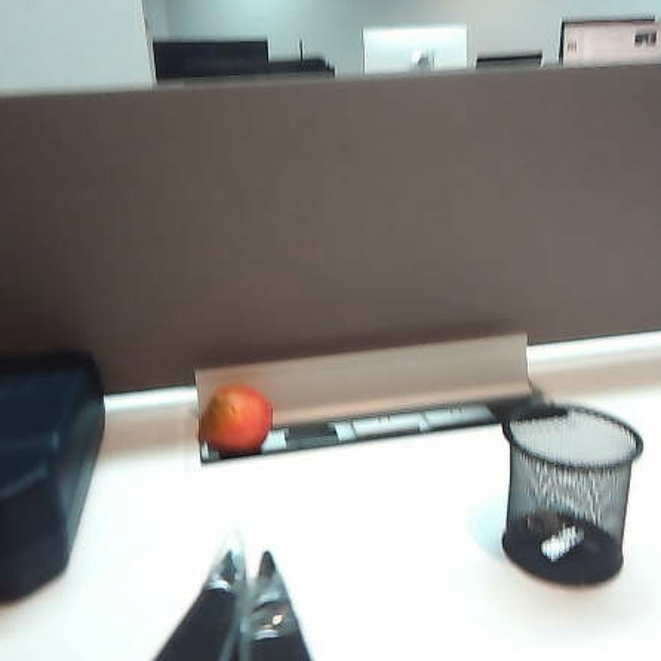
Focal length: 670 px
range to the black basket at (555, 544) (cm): 46.2
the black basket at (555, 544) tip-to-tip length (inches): 4.9
